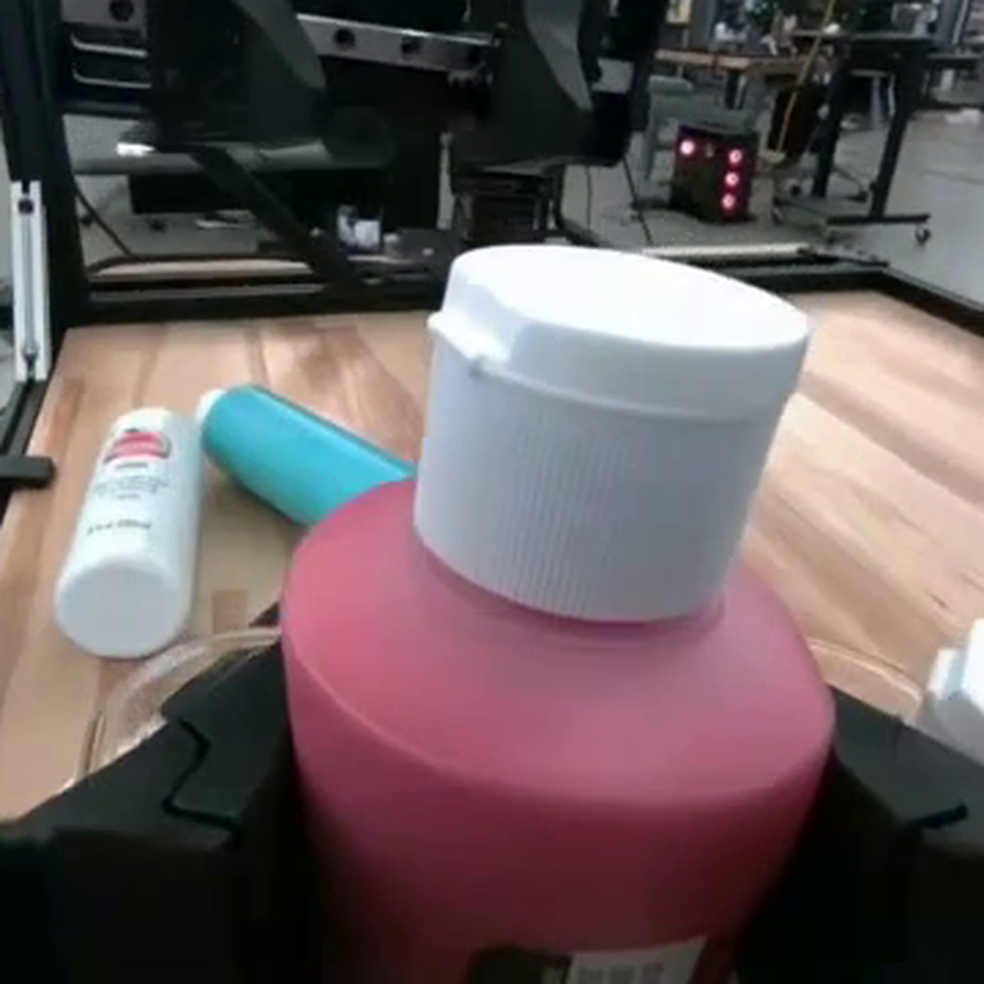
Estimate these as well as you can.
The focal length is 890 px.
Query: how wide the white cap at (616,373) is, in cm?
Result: Close to 2.4 centimeters.
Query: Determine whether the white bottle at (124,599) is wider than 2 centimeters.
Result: Yep.
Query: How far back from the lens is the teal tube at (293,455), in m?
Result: Its depth is about 0.415 meters.
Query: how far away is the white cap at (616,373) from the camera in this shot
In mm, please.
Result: That's 56 millimeters.
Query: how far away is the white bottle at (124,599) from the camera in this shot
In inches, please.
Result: Depth: 12.9 inches.
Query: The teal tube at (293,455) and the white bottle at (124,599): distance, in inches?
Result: Around 4.5 inches.
